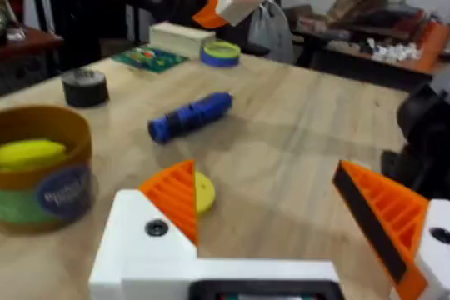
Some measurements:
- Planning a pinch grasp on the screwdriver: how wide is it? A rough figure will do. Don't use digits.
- Fifty millimetres
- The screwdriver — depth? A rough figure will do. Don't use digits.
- Five hundred forty-three millimetres
